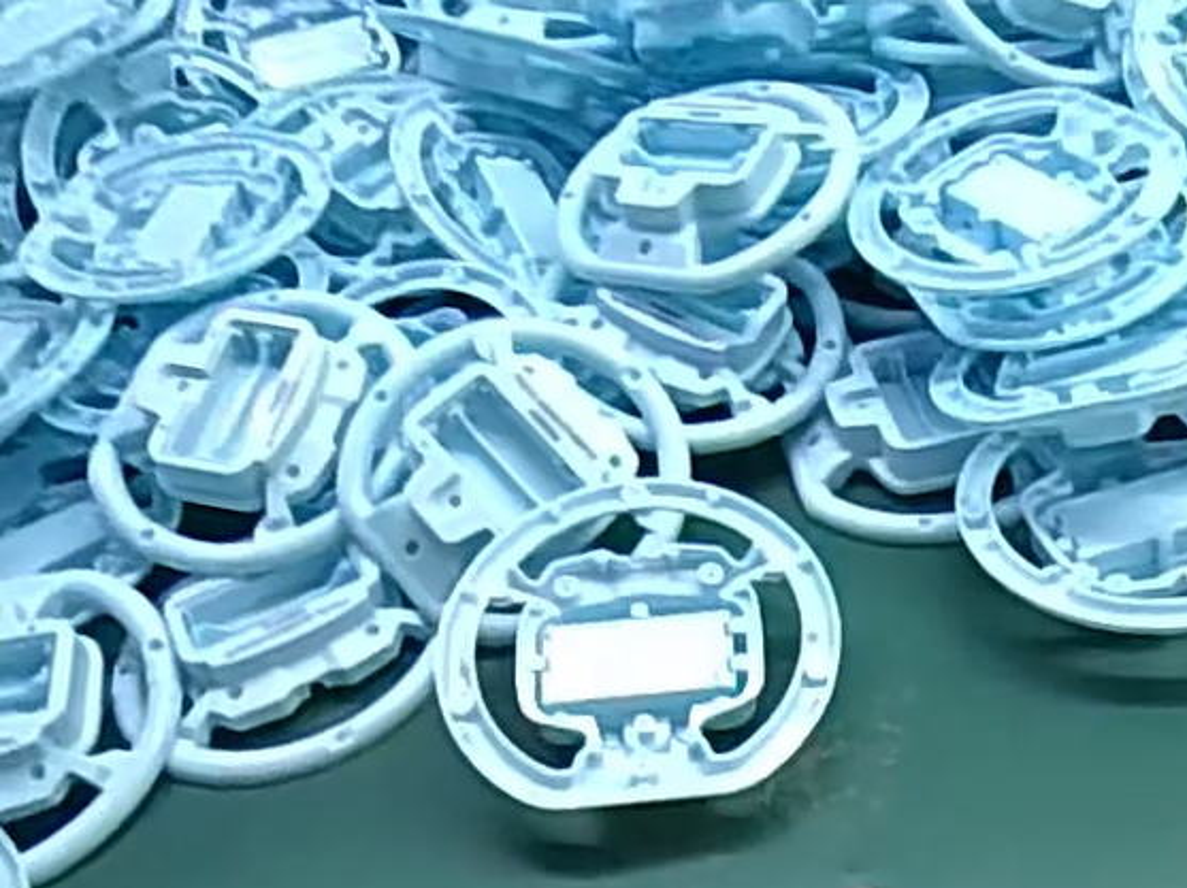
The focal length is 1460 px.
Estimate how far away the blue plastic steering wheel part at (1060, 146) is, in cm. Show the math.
Edges: (854, 247), (1182, 139)
Real size: about 11.1 cm
Apparent size = sqrt((1182 - 854)^2 + (247 - 139)^2) = 345 px
Depth = focal length * real size / apparent size = 1460 * 11.1 / 345 = 47.0 cm
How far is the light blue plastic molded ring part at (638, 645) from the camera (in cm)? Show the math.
Edges: (435, 645), (843, 645)
Real size: about 11.0 cm
Apparent size = 843 - 435 = 408 px
Depth = focal length * real size / apparent size = 1460 * 11.0 / 408 = 39.4 cm
